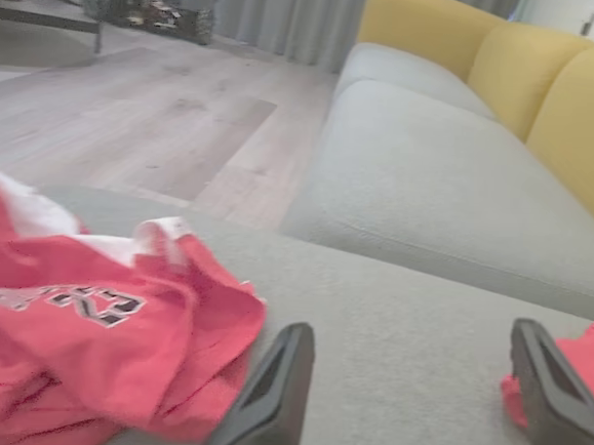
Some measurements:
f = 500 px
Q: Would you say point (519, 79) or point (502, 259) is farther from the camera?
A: point (519, 79)
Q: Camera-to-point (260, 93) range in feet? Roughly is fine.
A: 8 feet
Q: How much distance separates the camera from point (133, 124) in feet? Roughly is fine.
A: 6 feet
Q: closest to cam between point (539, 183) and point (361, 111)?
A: point (539, 183)
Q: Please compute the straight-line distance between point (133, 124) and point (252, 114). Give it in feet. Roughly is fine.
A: 2 feet
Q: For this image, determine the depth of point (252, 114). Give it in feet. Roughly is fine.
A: 7 feet
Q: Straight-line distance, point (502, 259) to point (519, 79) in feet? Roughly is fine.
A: 4 feet
